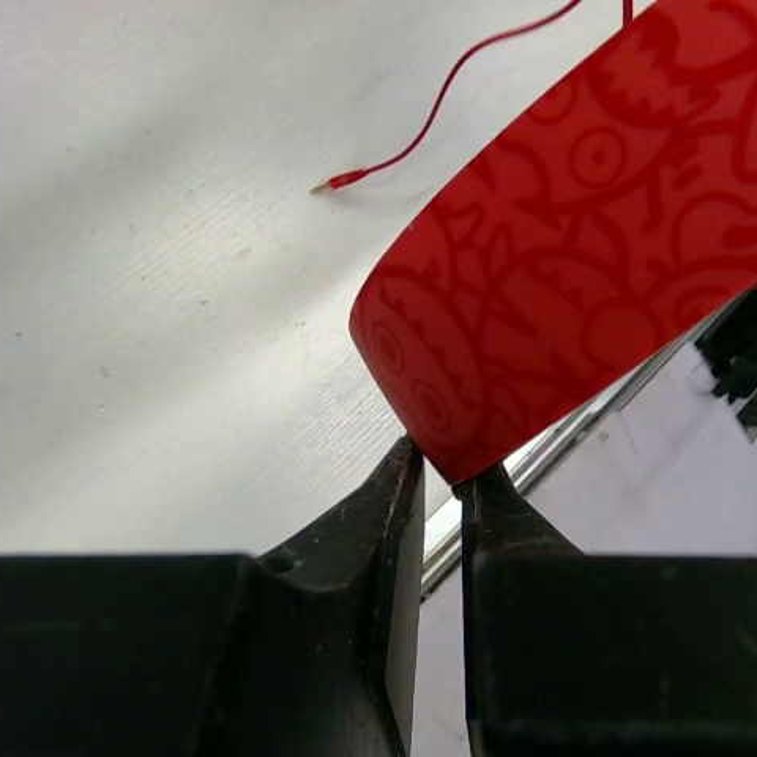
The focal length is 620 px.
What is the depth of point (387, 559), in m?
0.079
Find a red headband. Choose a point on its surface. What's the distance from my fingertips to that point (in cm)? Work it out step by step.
Where the fingertips would meet: pixel (448, 454), depth ≈ 14.9 cm
Red headband: pixel (726, 126), depth ≈ 7.6 cm
Forward = object depth - fingertip depth = 7.6 - 14.9 = -7.3 cm
Right of the fingertips ≈ 3.7 cm
Down from the fingertips ≈ -4.8 cm
Straight-line distance = √(forward² + right² + down²) = √((-7.3)² + 3.7² + (-4.8)²) = 9.5 cm
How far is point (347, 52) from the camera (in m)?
0.389
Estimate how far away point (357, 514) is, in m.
0.095
